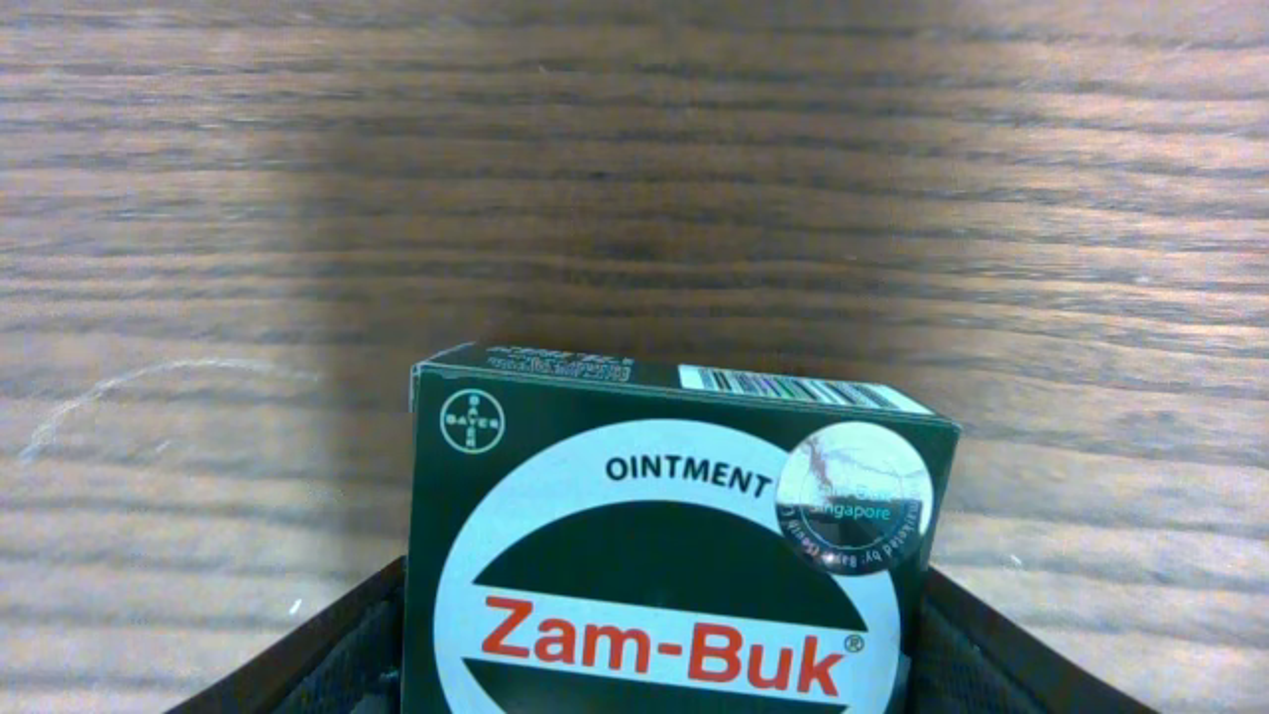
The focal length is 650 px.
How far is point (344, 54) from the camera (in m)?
0.095
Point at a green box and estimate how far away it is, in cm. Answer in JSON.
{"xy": [677, 512], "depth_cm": 7.5}
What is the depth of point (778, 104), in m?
0.097
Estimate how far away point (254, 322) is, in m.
0.102
